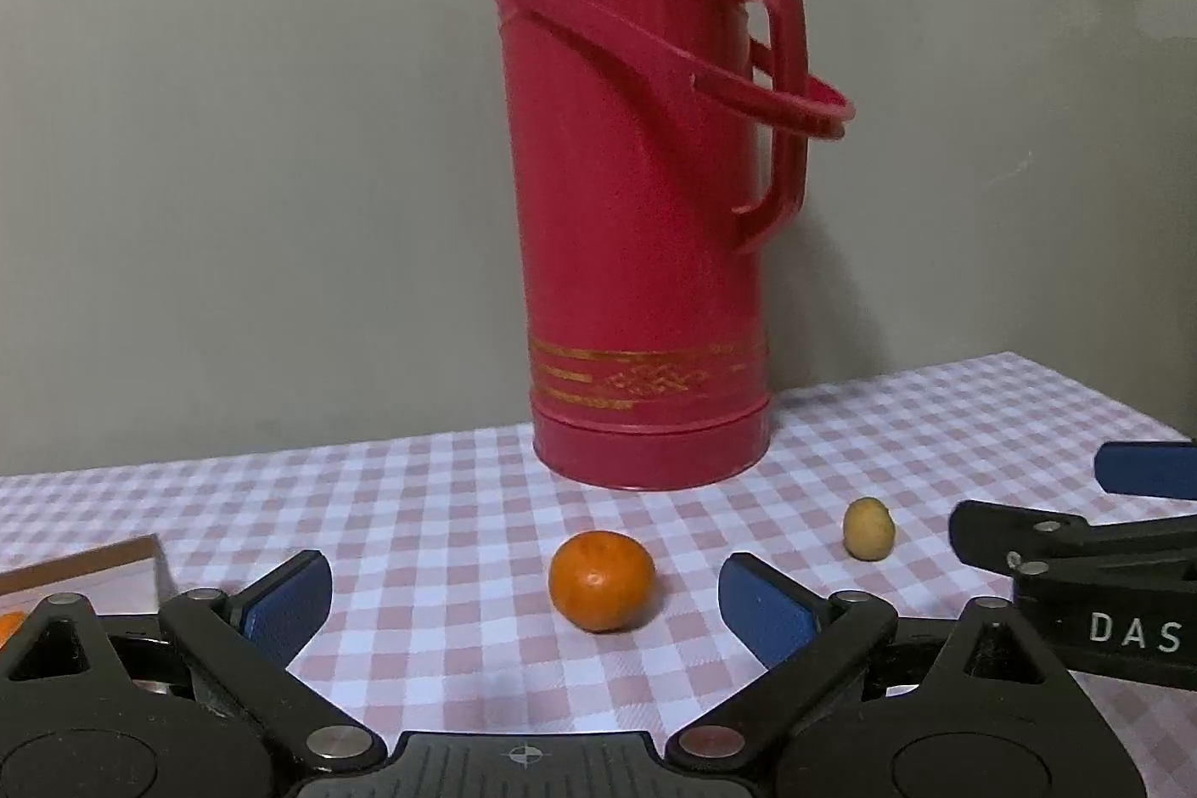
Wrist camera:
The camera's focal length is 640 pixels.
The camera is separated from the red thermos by 29.5 cm.
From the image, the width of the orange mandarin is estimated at 4.1 cm.
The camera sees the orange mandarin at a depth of 22.4 cm.
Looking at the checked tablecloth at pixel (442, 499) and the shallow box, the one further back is the checked tablecloth.
